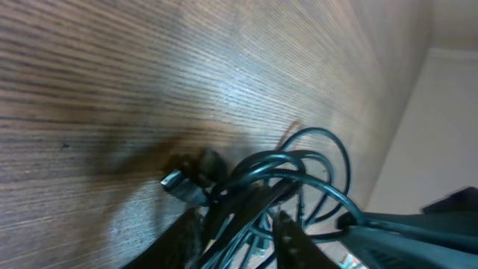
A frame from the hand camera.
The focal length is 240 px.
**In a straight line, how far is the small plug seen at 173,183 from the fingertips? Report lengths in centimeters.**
Approximately 5.2 centimeters.

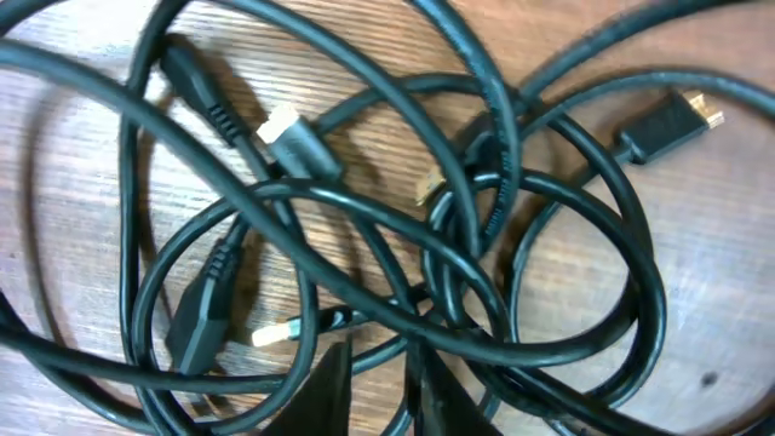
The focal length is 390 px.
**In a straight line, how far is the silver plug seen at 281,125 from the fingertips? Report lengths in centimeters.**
Approximately 7.3 centimeters.

